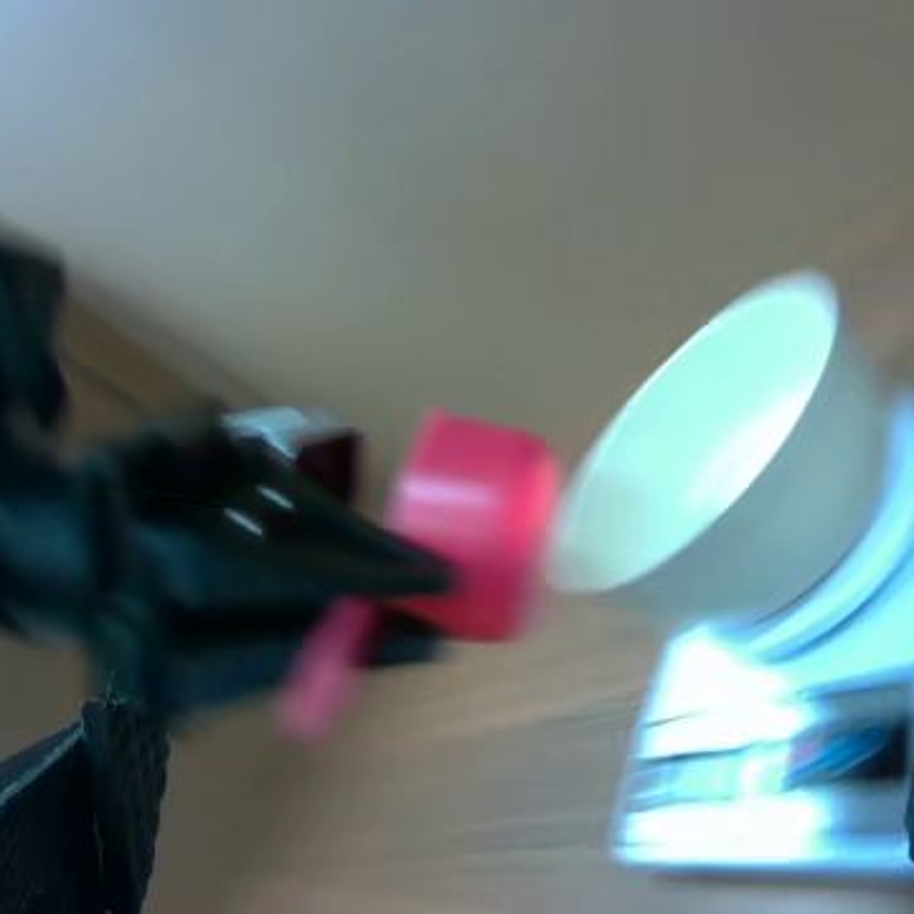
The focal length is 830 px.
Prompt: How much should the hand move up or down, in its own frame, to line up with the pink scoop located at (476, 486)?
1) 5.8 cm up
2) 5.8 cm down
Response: 2

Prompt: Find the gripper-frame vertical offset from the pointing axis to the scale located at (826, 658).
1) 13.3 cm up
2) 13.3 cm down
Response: 2

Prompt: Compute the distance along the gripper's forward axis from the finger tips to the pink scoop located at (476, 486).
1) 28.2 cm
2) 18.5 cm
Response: 2

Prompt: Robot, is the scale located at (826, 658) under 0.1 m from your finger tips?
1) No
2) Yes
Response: 1

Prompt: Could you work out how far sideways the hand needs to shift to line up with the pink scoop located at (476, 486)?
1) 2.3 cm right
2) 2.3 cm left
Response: 2

